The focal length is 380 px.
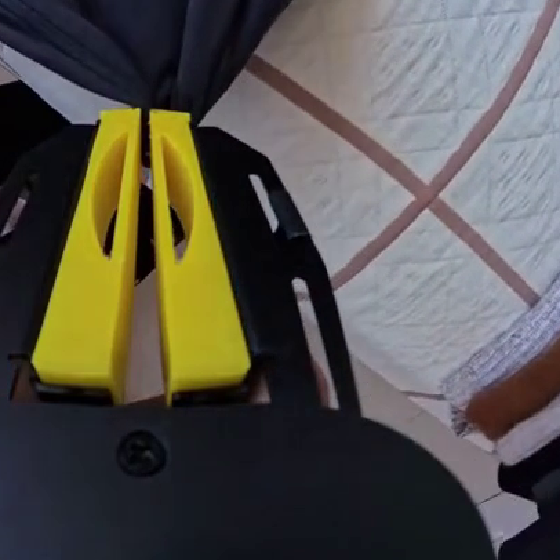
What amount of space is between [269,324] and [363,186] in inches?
8.34

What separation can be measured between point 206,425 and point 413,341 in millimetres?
308

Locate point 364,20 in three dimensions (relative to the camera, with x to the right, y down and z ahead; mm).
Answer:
(64, -154, 209)

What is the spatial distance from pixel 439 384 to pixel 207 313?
347 mm

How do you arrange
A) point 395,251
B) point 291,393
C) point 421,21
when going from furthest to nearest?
point 395,251 > point 421,21 > point 291,393

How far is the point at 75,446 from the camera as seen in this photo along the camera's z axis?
1.91 inches

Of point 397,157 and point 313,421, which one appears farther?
point 397,157

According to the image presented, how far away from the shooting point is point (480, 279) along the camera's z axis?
0.302 meters

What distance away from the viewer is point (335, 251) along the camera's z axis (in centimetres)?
29.2

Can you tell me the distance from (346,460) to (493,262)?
285 millimetres

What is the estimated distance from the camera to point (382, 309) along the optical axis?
31.9 centimetres

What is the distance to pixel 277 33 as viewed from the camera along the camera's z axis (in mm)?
213

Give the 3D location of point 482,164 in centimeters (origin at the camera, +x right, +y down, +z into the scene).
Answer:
(14.7, -6.9, 25.7)

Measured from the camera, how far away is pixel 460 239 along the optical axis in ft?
0.936

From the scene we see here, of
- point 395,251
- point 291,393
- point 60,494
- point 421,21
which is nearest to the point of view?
point 60,494

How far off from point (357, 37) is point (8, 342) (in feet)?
0.809

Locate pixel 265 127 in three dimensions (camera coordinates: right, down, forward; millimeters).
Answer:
(-7, -99, 245)

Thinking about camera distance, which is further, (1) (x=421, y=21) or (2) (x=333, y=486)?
(1) (x=421, y=21)

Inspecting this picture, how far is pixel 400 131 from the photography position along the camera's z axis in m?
0.245

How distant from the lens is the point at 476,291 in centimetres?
30.8

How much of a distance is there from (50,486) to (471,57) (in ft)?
0.954

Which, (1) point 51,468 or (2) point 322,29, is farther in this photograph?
(2) point 322,29

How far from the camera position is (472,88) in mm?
231
